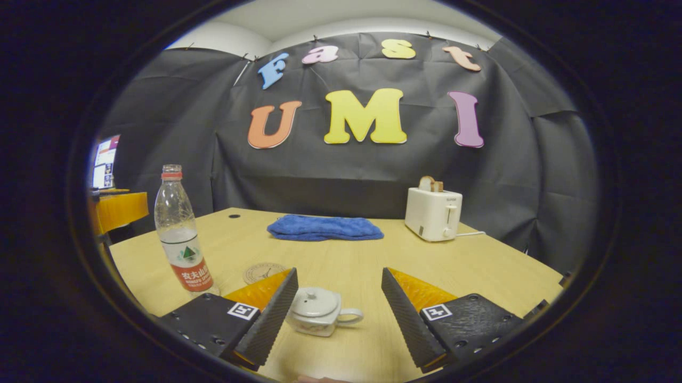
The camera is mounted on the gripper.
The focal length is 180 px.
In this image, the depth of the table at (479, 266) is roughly 29 cm.
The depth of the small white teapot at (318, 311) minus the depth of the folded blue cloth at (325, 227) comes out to -40 cm.
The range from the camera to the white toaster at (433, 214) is 47 cm.
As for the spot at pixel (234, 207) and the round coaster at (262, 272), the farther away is the spot at pixel (234, 207).
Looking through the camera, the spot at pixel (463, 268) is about 30 cm away.
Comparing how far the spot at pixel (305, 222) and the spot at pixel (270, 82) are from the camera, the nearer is the spot at pixel (305, 222).
